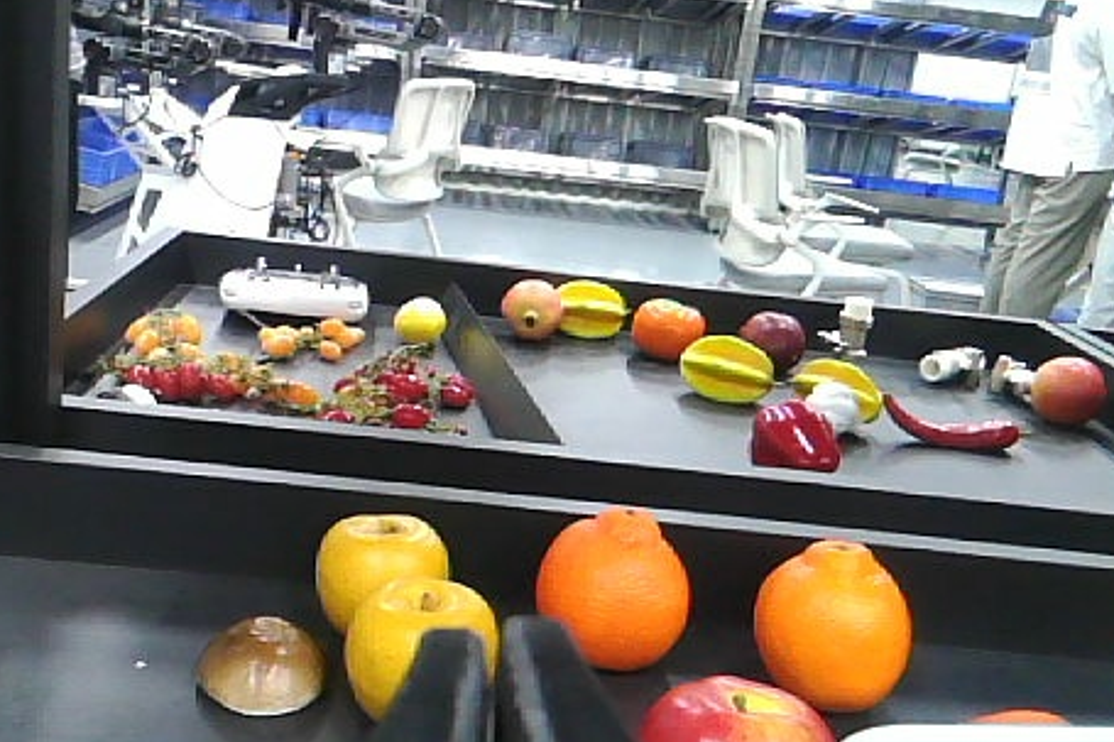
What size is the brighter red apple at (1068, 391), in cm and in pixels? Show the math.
Actual size ≈ 7.1 cm
Opposite edges: (1068, 358), (1068, 424)
Size in the image = 424 - 358 = 66 px
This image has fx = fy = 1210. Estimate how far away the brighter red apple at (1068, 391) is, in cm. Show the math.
Depth = focal length * actual size / size in the image = 1210 * 7.1 / 66 = 130.2 cm
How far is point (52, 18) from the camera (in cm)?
73.6
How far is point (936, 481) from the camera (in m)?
1.113
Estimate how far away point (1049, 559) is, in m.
0.801
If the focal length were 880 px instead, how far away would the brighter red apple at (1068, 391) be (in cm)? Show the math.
Depth = focal length * actual size / size in the image = 880 * 7.1 / 66 = 94.7 cm
